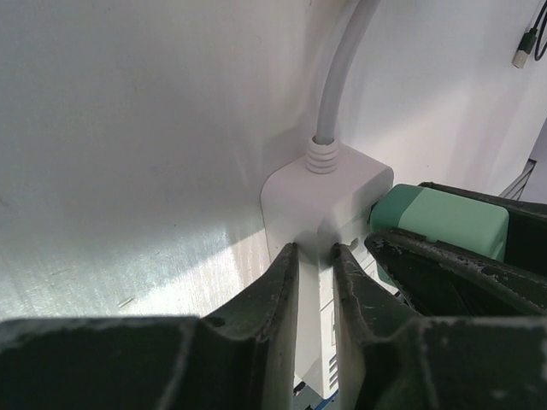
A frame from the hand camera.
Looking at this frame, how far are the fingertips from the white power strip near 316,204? approximately 2.5 centimetres
